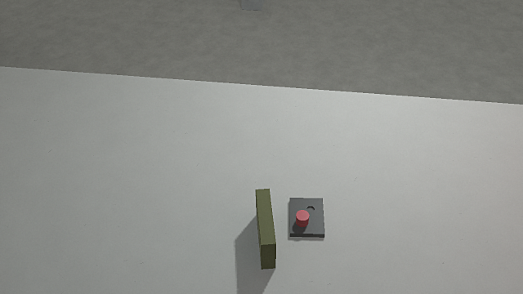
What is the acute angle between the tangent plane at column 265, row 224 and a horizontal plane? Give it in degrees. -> 0°
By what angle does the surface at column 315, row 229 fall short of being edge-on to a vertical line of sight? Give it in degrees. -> 90°
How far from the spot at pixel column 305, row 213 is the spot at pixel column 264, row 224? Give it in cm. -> 9.5 cm
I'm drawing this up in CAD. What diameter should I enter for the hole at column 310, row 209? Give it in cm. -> 1.3 cm
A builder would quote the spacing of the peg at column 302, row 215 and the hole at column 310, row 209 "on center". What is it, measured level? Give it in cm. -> 3.1 cm
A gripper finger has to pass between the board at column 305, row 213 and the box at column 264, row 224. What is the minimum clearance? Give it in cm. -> 2.9 cm
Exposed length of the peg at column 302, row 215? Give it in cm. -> 1.9 cm
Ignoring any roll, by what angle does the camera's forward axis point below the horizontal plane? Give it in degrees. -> 46°
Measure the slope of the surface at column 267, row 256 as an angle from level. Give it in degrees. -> 90°
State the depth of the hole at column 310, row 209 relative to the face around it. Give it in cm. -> 0.3 cm
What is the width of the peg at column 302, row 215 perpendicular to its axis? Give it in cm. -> 2.2 cm
